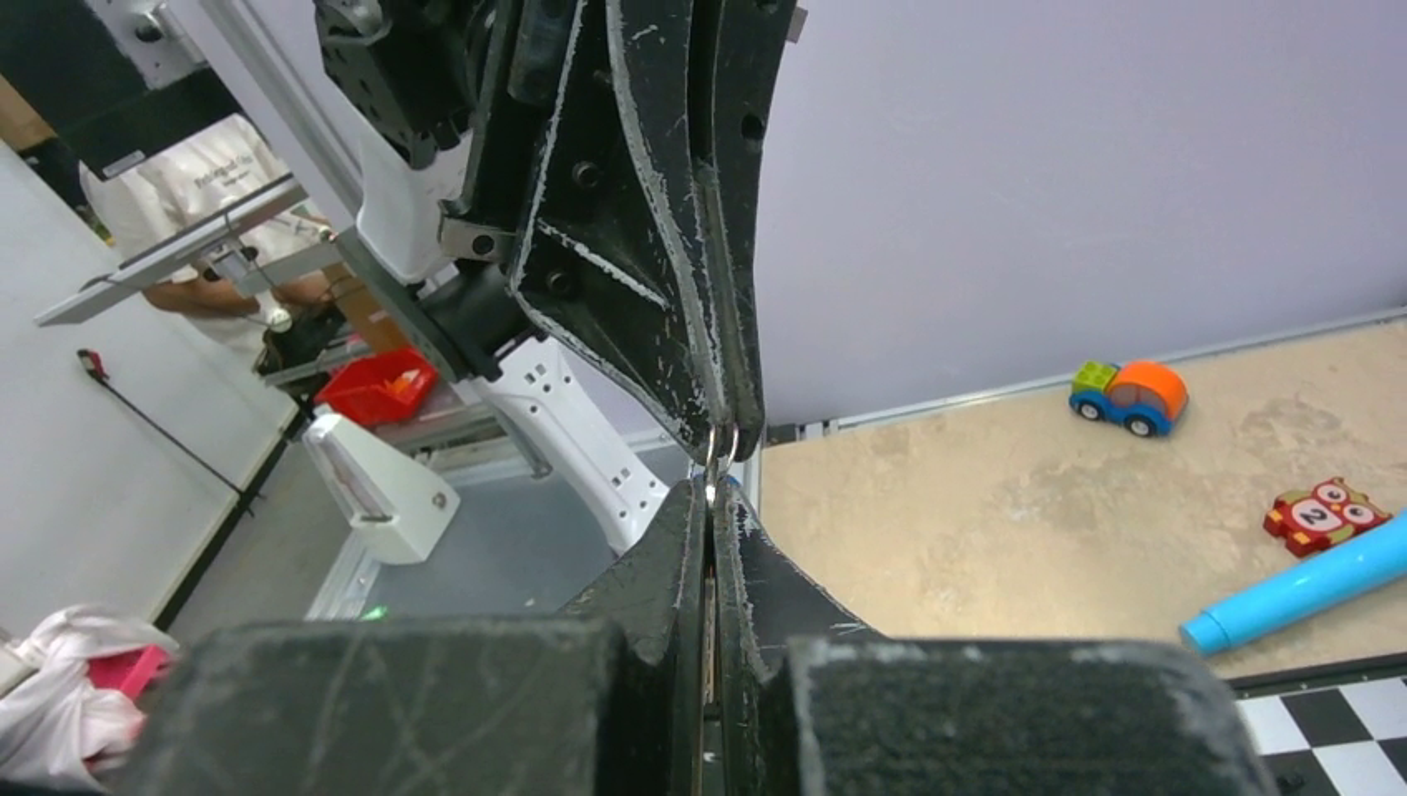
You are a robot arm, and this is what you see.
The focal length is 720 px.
How wide must the gripper open to fit around the small toy car at (x=1130, y=397) in cm? Format: JSON
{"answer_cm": 6.0}
What distance is the small toy car at (x=1130, y=397) from the camera at in cm? Format: JSON
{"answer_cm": 68.1}
